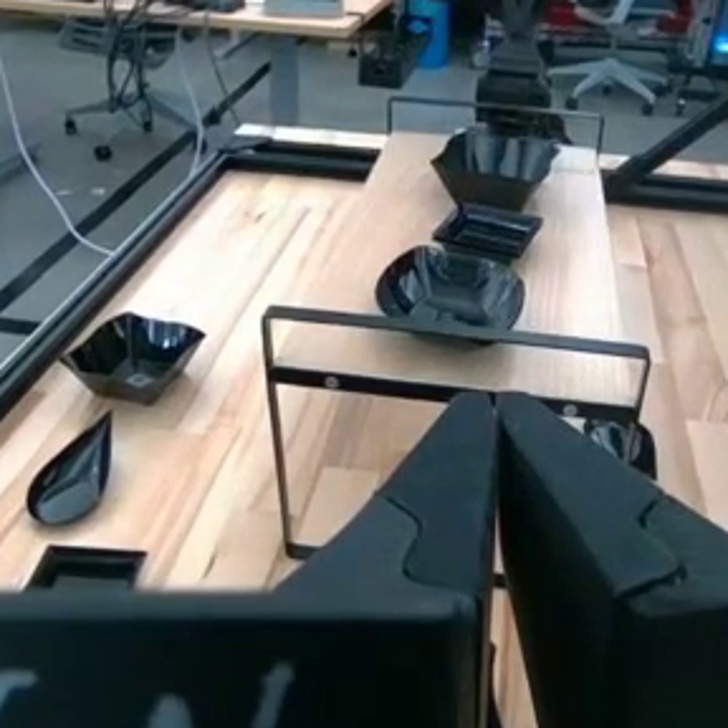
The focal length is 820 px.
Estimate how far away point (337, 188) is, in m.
1.032
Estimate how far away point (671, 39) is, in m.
3.882
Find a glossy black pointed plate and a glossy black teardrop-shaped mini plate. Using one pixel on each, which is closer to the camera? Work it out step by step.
Glossy black pointed plate: at (132, 352), depth ~ 65.7 cm
Glossy black teardrop-shaped mini plate: at (72, 479), depth ~ 54.8 cm
Comparison: 54.8 < 65.7
Answer: glossy black teardrop-shaped mini plate
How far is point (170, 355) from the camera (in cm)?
65.4
